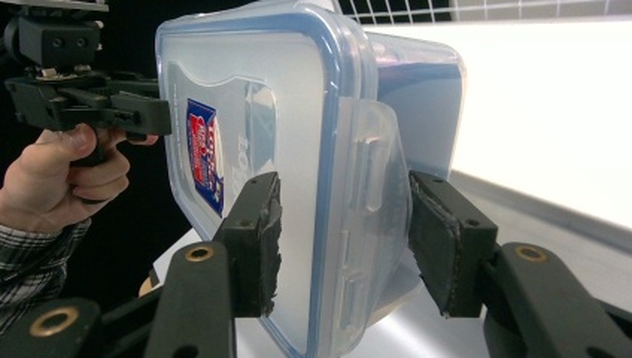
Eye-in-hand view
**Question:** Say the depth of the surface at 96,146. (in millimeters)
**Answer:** Maybe 277 millimeters.

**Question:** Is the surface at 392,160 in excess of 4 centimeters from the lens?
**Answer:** Yes.

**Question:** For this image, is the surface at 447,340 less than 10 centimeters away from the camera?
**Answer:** No.

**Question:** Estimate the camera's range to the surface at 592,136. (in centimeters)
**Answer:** It's 37.2 centimeters away.

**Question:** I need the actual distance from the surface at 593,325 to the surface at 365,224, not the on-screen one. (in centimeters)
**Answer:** roughly 5.3 centimeters

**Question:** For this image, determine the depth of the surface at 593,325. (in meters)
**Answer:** I'd estimate 0.050 meters.

